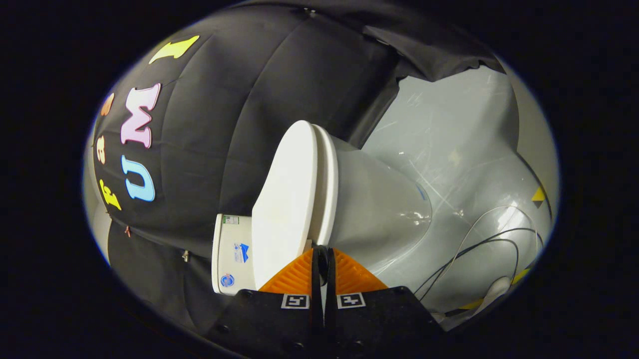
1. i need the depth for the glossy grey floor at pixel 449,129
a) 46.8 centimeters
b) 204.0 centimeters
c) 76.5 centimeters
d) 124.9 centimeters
a
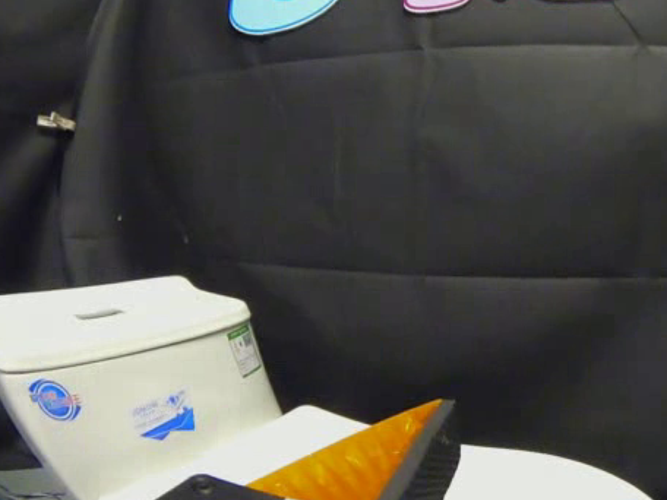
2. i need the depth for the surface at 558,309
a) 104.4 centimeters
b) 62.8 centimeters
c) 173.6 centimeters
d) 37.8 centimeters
b
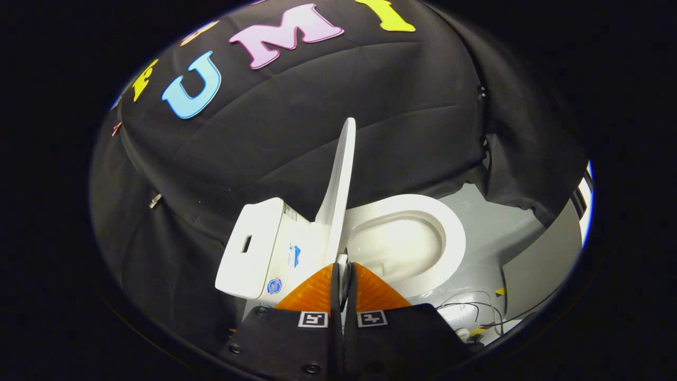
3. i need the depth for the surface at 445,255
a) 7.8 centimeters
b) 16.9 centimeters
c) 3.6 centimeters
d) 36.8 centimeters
d
